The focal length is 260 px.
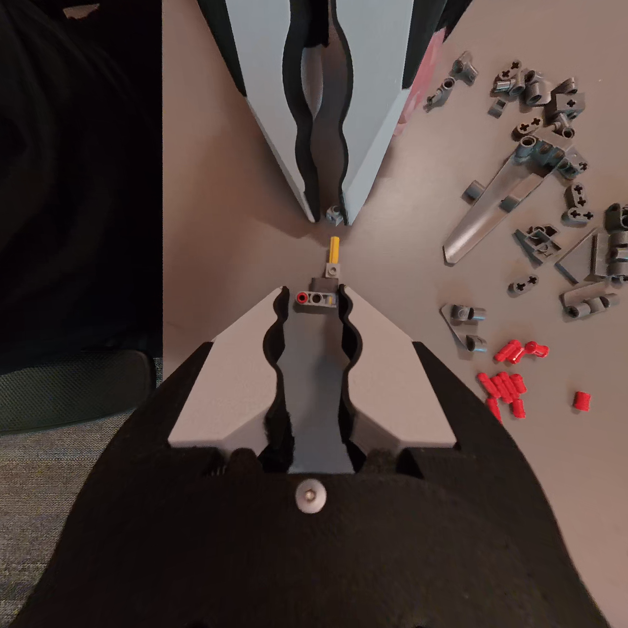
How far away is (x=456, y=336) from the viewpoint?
0.503 feet

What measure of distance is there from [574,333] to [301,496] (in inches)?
7.24

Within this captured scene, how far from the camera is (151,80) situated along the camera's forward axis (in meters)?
0.28

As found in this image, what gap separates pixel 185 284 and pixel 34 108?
0.15 m

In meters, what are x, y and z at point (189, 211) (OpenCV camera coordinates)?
(-0.076, -0.063, 0.162)

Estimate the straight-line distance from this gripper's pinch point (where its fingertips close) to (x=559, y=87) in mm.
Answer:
183

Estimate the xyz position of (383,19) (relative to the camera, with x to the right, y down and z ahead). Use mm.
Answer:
(22, -94, 84)

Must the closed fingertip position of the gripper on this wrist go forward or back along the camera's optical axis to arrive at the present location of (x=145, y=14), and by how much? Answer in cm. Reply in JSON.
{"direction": "forward", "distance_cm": 13.7}

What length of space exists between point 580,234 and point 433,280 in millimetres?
89

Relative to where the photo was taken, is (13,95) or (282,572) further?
(13,95)

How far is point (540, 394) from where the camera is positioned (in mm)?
150

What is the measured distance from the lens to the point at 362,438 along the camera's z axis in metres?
0.07

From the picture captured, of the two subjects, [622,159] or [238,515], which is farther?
[622,159]

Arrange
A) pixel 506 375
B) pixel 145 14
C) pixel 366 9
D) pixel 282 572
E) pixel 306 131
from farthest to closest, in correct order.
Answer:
pixel 145 14, pixel 506 375, pixel 306 131, pixel 366 9, pixel 282 572

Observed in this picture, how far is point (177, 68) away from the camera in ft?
0.55

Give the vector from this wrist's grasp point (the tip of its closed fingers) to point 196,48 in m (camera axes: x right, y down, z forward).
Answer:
(-0.075, -0.153, 0.015)

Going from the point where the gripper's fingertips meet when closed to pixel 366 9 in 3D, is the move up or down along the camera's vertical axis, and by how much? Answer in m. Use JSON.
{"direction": "up", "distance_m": 0.082}

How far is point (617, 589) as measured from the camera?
0.14 meters

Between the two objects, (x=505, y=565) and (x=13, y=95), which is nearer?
(x=505, y=565)

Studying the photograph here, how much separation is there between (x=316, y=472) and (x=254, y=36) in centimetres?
20.2

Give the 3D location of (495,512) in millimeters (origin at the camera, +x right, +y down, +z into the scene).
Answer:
(35, 38, 51)

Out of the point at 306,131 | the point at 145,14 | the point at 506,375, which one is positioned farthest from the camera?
the point at 145,14

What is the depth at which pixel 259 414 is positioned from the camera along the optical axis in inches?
2.69

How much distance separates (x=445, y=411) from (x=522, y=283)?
12.6cm

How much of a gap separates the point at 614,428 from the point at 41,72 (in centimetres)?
41.2

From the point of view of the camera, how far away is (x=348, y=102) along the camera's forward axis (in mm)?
103

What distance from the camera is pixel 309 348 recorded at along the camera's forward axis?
0.15 meters
